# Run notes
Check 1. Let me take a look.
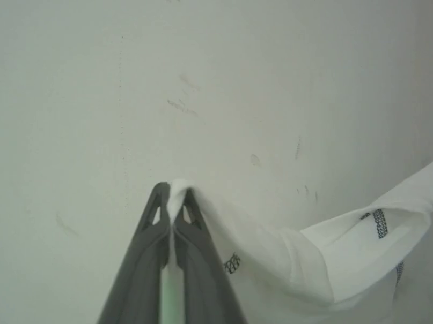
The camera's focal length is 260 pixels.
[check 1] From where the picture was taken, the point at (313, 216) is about 13.4 in away.
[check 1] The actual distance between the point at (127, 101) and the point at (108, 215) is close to 3.9 in.
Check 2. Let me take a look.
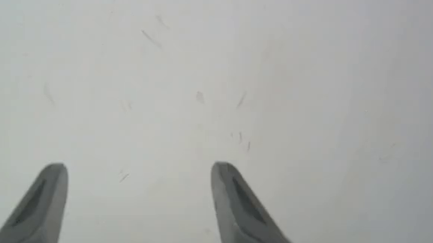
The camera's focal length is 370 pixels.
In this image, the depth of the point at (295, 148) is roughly 23.9 in.
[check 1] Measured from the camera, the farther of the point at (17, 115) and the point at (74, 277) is the point at (74, 277).
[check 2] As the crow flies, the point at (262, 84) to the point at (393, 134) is 10.8 in.
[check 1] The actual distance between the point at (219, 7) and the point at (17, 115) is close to 7.4 in.
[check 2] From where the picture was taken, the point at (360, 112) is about 24.8 in away.
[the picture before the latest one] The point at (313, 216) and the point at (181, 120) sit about 8.2 in from each other.
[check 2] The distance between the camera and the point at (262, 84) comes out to 21.4 in.
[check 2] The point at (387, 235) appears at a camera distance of 30.2 in.
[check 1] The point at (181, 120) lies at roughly 9.2 in from the camera.
